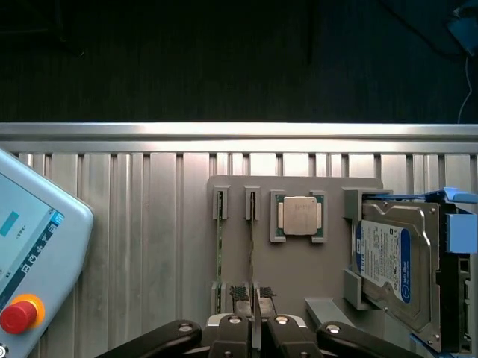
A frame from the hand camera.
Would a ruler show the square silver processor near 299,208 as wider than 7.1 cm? No
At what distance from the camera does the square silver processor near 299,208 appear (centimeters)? 33.1
